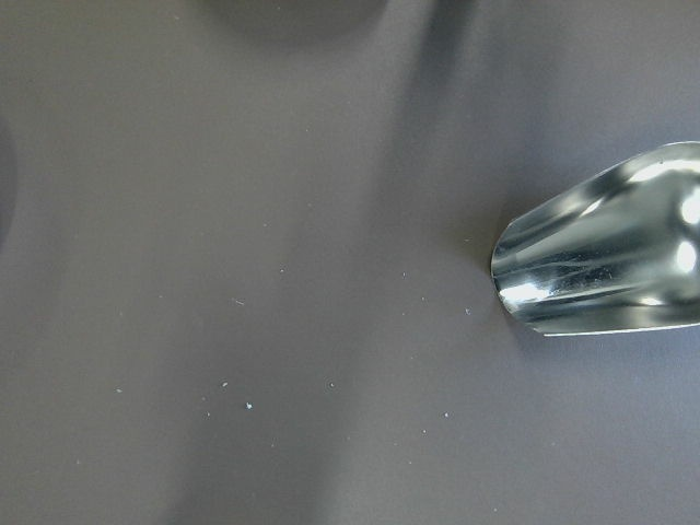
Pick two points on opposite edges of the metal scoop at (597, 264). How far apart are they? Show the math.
Real span ~ 9.1 cm
Edges: (593, 176), (601, 334)
Span in the image = sqrt((601 - 593)**2 + (334 - 176)**2) = 158 px
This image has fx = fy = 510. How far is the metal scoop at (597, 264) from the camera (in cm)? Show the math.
Depth = focal length * real span / span in the image = 510 * 9.1 / 158 = 29.4 cm
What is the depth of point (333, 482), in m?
0.304
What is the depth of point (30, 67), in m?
0.327
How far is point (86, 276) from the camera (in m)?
0.316
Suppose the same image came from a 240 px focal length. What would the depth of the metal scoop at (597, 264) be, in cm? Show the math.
Depth = focal length * real span / span in the image = 240 * 9.1 / 158 = 13.8 cm
